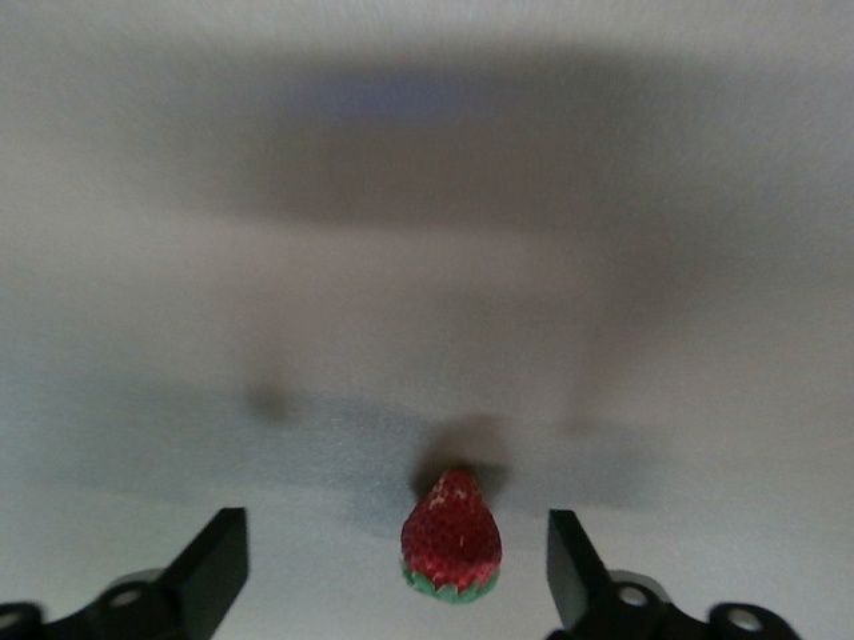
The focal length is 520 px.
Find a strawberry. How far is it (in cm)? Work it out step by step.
Location: (449, 536)
Opposite edges: (451, 470), (451, 602)
Span in pixels = 602 - 470 = 132 px
True span ≈ 3.6 cm
Distance = focal length * true span / span in pixels = 520 * 3.6 / 132 = 14.2 cm
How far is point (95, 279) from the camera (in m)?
0.127
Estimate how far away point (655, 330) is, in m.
0.130
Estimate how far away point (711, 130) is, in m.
0.105
